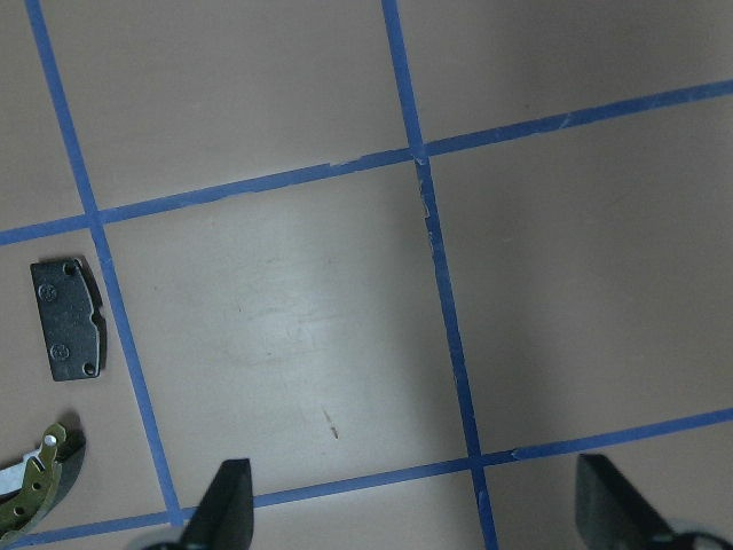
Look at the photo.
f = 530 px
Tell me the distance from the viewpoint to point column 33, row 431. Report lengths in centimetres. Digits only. 41.3
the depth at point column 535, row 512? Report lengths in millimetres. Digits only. 417
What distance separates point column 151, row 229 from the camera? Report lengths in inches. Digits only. 15.2
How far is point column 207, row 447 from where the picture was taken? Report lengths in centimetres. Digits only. 41.3
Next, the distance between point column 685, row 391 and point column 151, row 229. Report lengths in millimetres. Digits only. 415
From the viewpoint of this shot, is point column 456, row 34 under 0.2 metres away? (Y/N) N.
